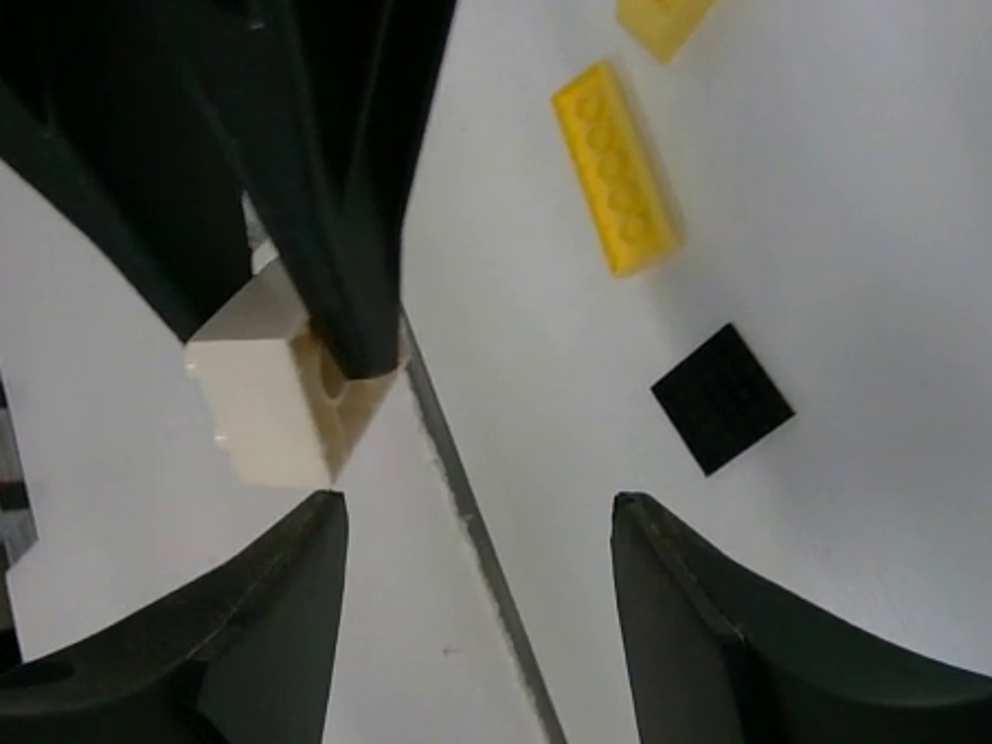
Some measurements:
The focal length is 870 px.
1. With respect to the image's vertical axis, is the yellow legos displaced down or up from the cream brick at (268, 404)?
Up.
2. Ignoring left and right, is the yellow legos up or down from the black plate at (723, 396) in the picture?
Up.
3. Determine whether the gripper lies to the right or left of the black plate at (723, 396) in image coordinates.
Left.
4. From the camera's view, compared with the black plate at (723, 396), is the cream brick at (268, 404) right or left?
Left.
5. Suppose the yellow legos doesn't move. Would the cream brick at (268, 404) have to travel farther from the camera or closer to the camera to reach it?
Farther.
